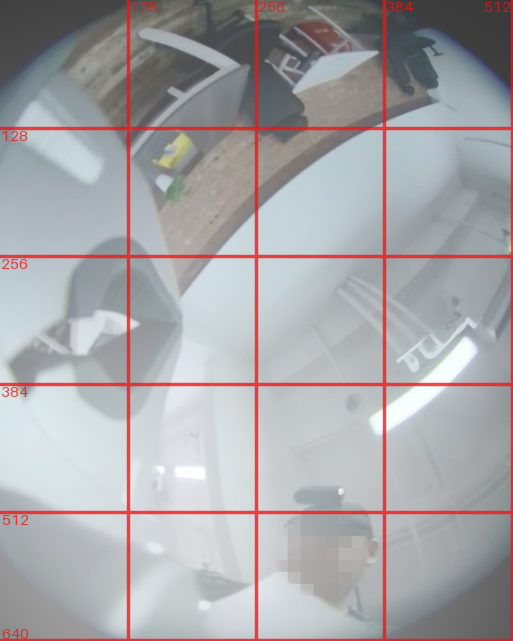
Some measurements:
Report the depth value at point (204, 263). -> Looks like 4.6 feet.
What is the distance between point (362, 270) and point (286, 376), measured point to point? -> Best guess: 5.7 feet.
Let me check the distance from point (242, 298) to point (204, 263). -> It's about 1.7 feet.
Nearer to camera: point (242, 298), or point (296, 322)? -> Point (242, 298) is closest.
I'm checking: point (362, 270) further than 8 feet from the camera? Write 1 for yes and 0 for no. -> 0
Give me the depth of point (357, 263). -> About 5.1 feet from the camera.
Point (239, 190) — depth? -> About 3.4 feet.
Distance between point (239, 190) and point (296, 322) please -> ~5.3 feet
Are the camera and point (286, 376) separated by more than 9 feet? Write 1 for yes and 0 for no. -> 0
